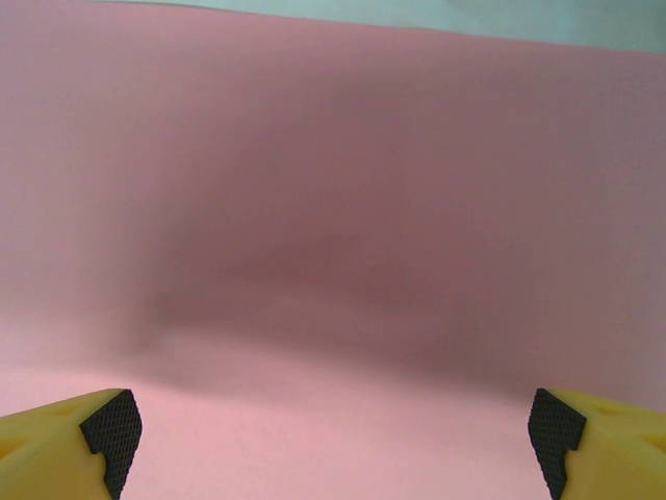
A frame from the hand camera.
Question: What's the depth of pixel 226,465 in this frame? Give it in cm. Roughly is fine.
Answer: About 12cm.

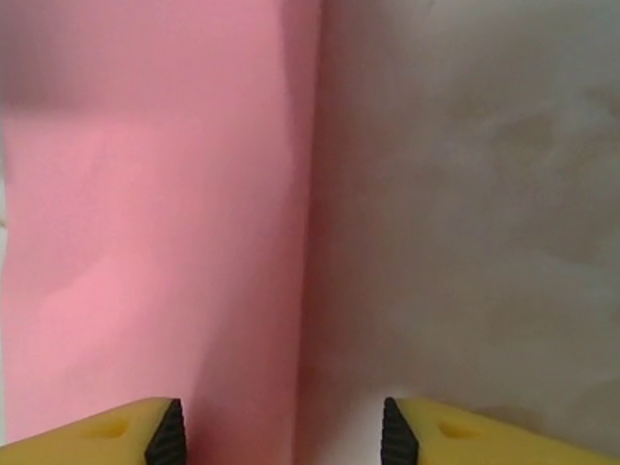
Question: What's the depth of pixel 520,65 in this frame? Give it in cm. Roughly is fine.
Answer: About 8cm.

